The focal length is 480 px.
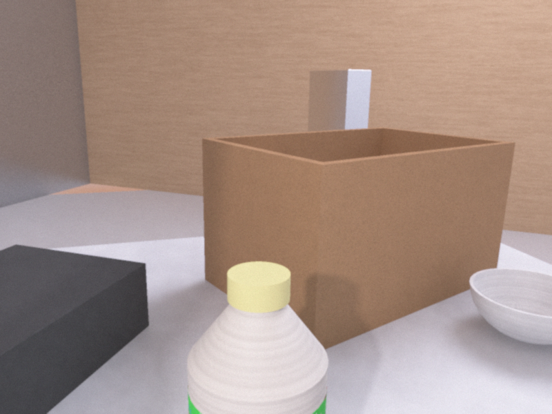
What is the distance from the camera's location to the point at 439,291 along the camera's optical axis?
530 mm

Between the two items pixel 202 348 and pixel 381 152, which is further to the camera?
pixel 381 152

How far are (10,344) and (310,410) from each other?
20.9cm

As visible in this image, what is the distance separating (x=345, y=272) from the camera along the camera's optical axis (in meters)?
0.430

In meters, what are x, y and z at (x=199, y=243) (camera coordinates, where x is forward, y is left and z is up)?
(0.707, 0.113, -0.054)

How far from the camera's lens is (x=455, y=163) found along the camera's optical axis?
49.6cm

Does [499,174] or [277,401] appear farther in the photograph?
[499,174]

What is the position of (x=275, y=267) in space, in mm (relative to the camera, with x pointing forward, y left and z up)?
(236, 0, -30)

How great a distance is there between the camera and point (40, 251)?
47.7cm

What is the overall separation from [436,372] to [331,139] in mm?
336

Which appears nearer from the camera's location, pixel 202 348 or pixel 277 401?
pixel 277 401

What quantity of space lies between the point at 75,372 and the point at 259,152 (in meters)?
0.240

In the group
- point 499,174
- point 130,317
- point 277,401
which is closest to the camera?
point 277,401

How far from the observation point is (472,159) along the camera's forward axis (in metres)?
0.513

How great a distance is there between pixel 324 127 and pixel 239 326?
277.8 cm

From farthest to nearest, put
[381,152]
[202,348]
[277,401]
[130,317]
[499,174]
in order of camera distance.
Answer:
[381,152]
[499,174]
[130,317]
[202,348]
[277,401]

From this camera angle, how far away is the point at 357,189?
1.363ft

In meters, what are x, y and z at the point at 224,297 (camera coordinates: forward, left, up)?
(0.535, 0.057, -0.101)

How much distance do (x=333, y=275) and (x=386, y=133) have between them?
340 millimetres

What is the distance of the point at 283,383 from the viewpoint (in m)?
0.211

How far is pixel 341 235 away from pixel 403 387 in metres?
0.131

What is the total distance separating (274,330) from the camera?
21.9 centimetres

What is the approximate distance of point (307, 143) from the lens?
2.035 feet
